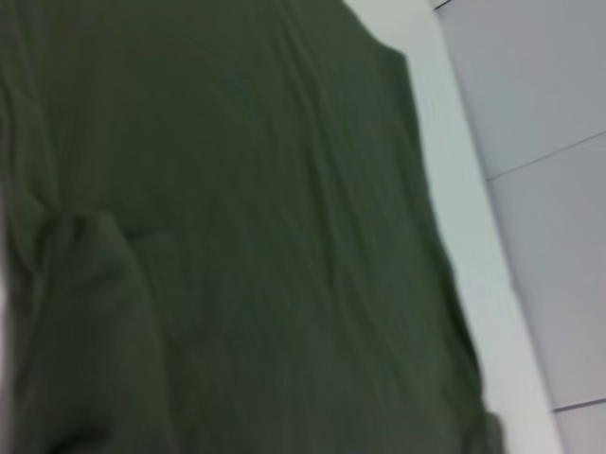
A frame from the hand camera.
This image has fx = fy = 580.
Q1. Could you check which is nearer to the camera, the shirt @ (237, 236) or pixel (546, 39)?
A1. The shirt @ (237, 236)

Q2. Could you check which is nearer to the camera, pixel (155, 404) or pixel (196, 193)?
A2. Pixel (155, 404)

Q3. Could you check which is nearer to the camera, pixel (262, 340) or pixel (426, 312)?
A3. Pixel (262, 340)

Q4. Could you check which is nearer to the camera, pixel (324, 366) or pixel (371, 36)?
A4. Pixel (324, 366)

